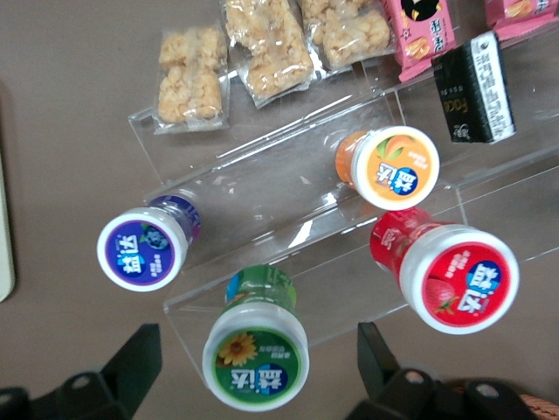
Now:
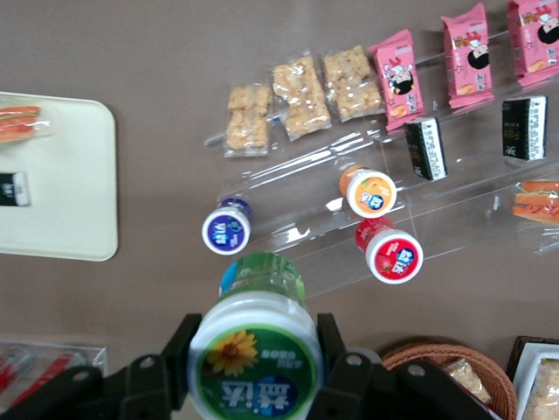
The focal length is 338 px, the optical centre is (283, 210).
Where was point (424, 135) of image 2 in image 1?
[477, 63]
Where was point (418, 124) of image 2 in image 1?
[465, 46]
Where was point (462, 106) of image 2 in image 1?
[512, 37]
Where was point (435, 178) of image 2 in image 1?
[496, 139]
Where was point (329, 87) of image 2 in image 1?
[310, 25]
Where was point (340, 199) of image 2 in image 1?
[335, 193]
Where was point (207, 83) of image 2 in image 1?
[129, 31]
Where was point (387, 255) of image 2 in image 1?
[447, 279]
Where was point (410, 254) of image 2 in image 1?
[493, 272]
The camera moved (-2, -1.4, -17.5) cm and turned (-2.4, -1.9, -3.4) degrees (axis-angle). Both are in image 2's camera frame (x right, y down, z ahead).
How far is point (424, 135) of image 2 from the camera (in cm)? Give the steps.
Same point in image 1: (477, 63)
Lens distortion: small
Without the rotation = (477, 63) rotated by (2.4, 1.9, 3.4) degrees = (505, 55)
Shift in x = 505 − 424 = 81 px
Pixels from centre = 505 − 283 = 222 px
Depth = (focal length × move right − pixels from centre × move ahead) / shift = (338 × (-2) − 222 × (-17.5)) / 81 = (-676 − (-3885)) / 81 = 3209 / 81 = 39.6 cm
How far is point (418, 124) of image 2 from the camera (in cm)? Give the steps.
Same point in image 1: (465, 46)
Lens distortion: small
Without the rotation = (465, 46) rotated by (2.4, 1.9, 3.4) degrees = (494, 37)
Shift in y = 37 − 124 = -87 px
Pixels from centre = 37 − 210 = -173 px
Depth = (focal length × move down − pixels from centre × move ahead) / shift = (338 × (-1.4) − (-173) × (-17.5)) / (-87) = (-473.2 − 3027.5) / (-87) = -3500.7 / (-87) = 40.2 cm
